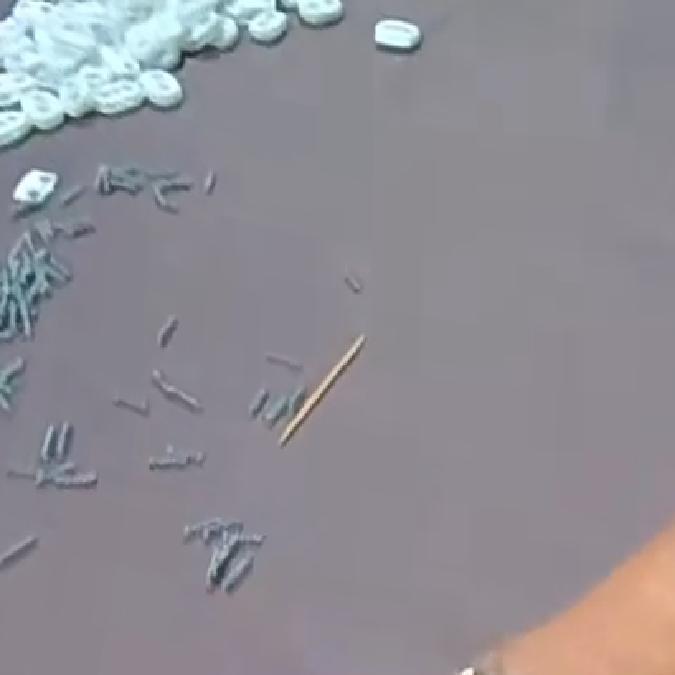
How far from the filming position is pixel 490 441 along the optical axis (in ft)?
1.852

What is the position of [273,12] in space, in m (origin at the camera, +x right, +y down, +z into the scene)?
(-0.029, -0.155, 0.560)

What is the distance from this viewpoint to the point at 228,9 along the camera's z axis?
561mm

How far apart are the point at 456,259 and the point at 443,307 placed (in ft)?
0.082

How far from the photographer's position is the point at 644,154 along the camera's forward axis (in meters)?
0.545

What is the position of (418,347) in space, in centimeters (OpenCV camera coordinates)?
(4.1, 0.5, 56.5)

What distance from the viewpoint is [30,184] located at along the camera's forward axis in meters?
0.452

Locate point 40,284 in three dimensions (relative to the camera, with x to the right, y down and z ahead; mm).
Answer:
(-102, -18, 412)

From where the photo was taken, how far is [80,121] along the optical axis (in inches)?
19.50

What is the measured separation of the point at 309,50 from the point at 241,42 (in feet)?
0.104

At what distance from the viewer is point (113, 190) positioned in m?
0.452

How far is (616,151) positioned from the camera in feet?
1.792

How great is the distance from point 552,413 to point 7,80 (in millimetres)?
292

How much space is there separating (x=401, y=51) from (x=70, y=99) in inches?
6.18

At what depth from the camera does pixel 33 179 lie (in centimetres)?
45.4

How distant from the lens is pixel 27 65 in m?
0.512
